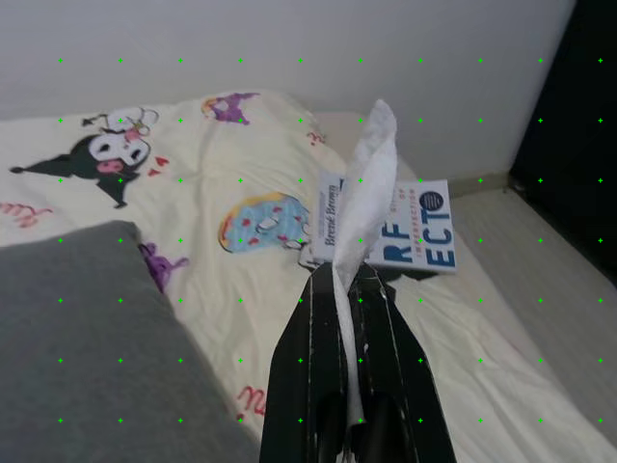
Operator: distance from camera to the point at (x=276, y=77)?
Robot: Looks like 83.5 cm.
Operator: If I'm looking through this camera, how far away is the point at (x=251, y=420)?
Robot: 36.8 cm.
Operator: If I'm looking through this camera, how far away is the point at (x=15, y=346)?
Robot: The depth is 30.2 cm.
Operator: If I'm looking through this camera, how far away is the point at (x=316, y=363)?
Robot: It's about 6.9 cm away.
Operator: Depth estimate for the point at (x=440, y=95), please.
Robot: I'd say 96.1 cm.
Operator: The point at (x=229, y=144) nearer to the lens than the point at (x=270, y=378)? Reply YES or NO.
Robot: NO
